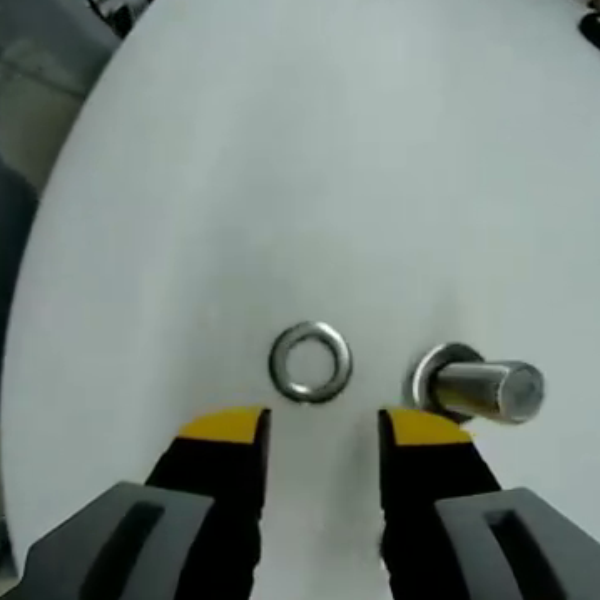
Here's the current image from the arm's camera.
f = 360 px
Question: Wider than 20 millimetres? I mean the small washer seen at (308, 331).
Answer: yes

